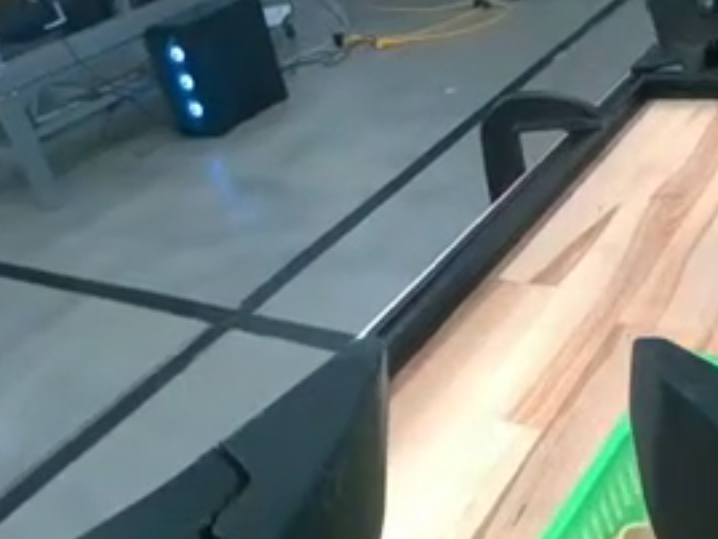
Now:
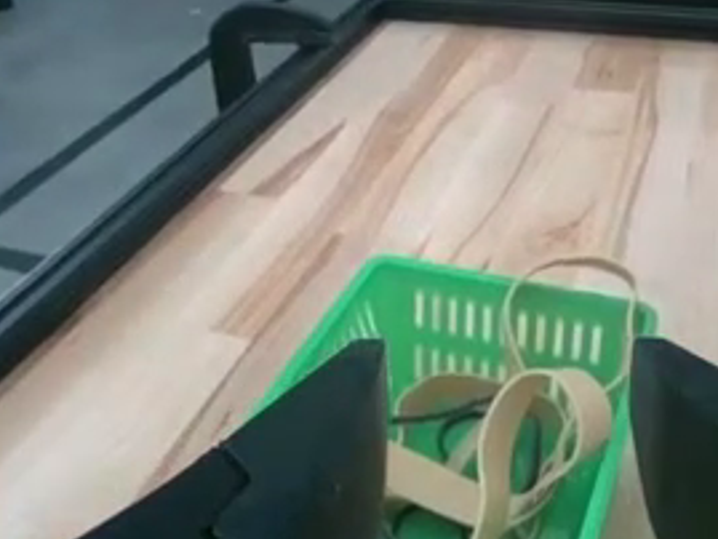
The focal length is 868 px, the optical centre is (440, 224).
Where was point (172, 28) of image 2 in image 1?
[428, 107]
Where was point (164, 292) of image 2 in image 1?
[455, 380]
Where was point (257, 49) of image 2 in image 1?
[526, 138]
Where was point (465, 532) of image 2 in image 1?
out of view
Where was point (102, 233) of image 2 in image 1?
[398, 323]
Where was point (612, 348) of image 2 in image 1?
out of view
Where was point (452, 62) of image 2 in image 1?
out of view
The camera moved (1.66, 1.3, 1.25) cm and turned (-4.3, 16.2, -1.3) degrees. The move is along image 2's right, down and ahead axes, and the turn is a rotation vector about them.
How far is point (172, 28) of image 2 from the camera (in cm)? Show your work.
Same point in image 1: (428, 107)
Lens distortion: small
Without the rotation = (428, 107) rotated by (4.3, -16.2, 1.3) degrees = (176, 29)
Disparity in x = 176 - 172 = 4 px, too small to triangulate
Depth ≈ 331.5 cm
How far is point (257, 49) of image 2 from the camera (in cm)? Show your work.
Same point in image 1: (526, 138)
Lens distortion: small
Without the rotation = (526, 138) rotated by (4.3, -16.2, 1.3) degrees = (281, 69)
Disparity in x = 281 - 257 = 24 px
Pixels from centre = 281 - 440 = -159 px
Depth = (focal length * move right - pixels from centre * move ahead) / disparity = (868 * 1.66 - (-159) * 1.25) / 24 = (1440.88 - (-198.75)) / 24 = 1639.63 / 24 = 68.3 cm
